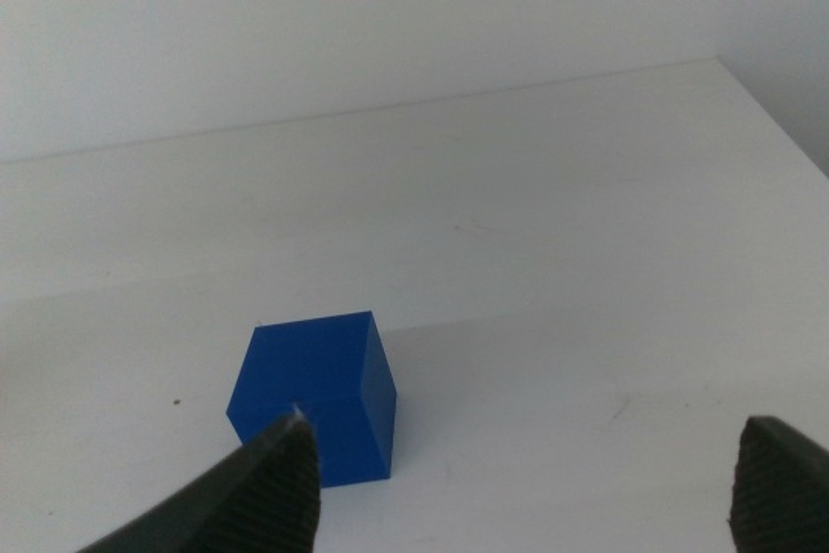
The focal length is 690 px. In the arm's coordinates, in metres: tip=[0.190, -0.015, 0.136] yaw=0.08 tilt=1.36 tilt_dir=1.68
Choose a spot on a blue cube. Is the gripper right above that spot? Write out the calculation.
Blue cube: pixel (315, 398)
Where the gripper would land: below the picture
Gap right in the picture ~ -0.079 m
Gap up in the picture ~ 0.105 m
Picture right, in the arm's axes = (cos(yaw), sin(yaw)) = (cos(0.08), sin(0.08)) = (0.997, 0.080)
Picture up, in the arm's axes = (-sin(yaw), cos(yaw)) = (-0.080, 0.997)
Move = gap right * picture right + gap up * picture up = -0.079 * (0.997, 0.080) + 0.105 * (-0.080, 0.997) = (-0.087, 0.098) m
Target = tip + move = (0.190, -0.015) + (-0.087, 0.098) = (0.103, 0.083) m
Distance to move = sqrt((-0.087)**2 + 0.098**2) = 0.131 m
Lined up (within 0.02 m)? 0.131 >= 0.02, so no
